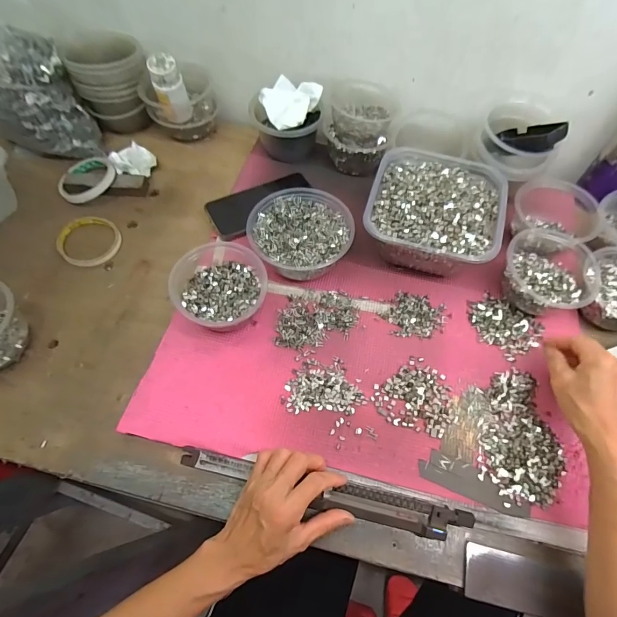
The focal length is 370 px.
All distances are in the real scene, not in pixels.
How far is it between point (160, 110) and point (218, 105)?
0.09 meters

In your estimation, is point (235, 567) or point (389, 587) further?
point (389, 587)

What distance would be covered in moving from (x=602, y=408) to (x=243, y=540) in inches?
14.41

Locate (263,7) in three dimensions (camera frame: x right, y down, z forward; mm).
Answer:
(-59, -408, 558)

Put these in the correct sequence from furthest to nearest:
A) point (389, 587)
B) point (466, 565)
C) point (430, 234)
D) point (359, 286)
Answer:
1. point (389, 587)
2. point (359, 286)
3. point (430, 234)
4. point (466, 565)

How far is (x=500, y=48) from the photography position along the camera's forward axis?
1.696 ft

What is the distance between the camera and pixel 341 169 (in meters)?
0.62

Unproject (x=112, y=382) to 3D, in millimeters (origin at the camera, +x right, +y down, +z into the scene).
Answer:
(-236, 93, 459)

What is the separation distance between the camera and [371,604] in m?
0.88

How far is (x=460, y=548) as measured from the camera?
355 millimetres

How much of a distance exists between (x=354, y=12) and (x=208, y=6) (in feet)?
0.68

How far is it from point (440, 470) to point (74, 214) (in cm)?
61.2

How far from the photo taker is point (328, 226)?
0.50 metres

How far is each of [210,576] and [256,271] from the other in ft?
1.08

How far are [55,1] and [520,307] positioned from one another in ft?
2.66

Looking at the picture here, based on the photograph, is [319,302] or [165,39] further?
[165,39]

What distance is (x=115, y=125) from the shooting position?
67.0 centimetres

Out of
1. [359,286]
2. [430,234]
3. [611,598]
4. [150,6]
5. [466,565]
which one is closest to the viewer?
[611,598]

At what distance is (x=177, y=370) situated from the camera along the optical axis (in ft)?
1.50

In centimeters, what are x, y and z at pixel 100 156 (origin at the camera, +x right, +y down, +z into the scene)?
(-33.5, -24.2, 65.5)

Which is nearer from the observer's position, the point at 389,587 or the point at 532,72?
the point at 532,72

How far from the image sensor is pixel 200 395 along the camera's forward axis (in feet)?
1.44

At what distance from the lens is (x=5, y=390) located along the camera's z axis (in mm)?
454
